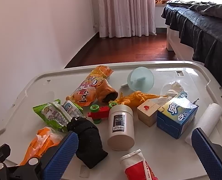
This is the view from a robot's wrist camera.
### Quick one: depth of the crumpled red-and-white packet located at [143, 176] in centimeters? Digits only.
15.8

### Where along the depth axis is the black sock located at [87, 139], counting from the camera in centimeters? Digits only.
21.9

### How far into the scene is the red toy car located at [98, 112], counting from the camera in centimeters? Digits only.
28.9

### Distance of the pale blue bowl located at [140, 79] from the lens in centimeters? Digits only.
32.5

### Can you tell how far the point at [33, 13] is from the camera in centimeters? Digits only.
71.8

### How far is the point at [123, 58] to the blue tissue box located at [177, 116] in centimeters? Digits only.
119.2

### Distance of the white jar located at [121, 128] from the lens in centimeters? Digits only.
22.2

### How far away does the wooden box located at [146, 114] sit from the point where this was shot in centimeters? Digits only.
25.4

